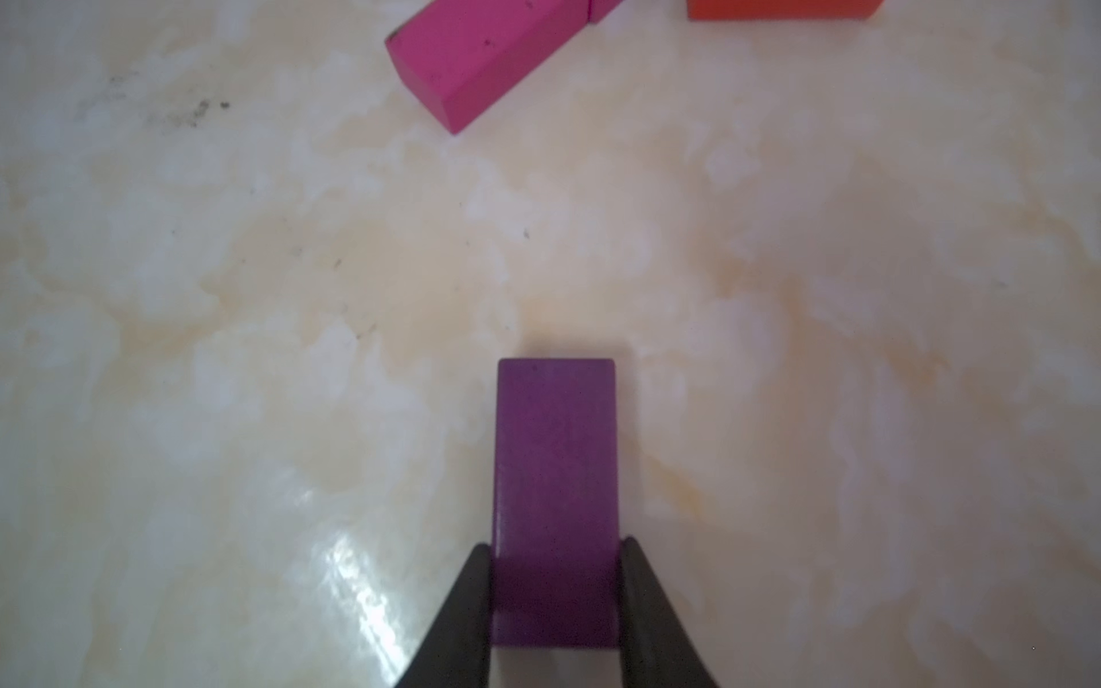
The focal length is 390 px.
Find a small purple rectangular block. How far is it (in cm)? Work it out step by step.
Location: (556, 485)
Endpoints: (494, 502), (617, 504)
Size in the image = sqrt((617 - 494)^2 + (504 - 502)^2) = 123 px
Real size ≈ 2.9 cm
Depth = focal length * real size / size in the image = 390 * 2.9 / 123 = 9.2 cm
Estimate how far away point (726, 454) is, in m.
0.103
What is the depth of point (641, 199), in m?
0.119
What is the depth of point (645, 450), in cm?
10.4
